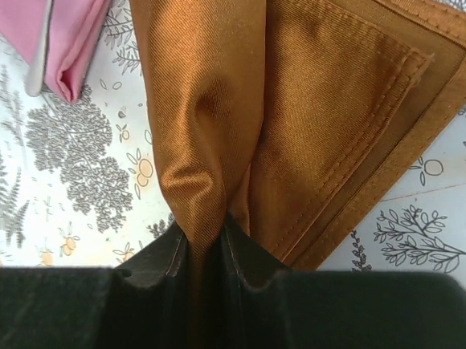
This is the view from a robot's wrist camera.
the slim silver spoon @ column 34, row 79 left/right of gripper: left
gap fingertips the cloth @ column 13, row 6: 209mm
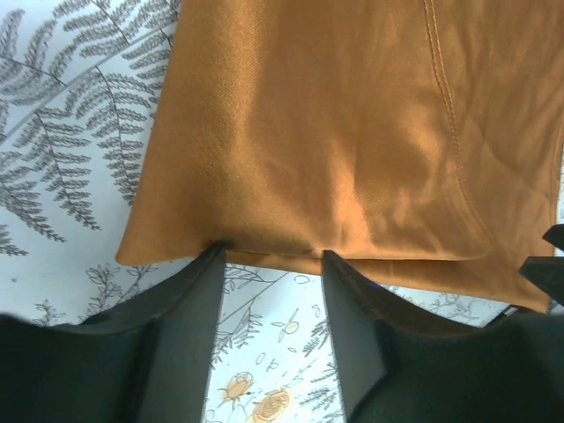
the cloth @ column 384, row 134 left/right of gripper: right
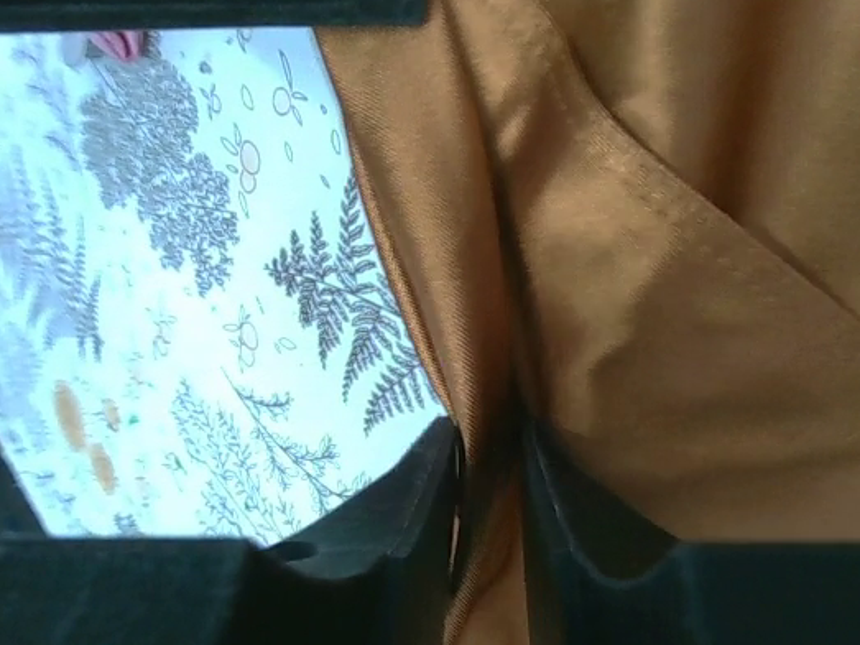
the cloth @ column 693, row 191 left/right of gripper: right
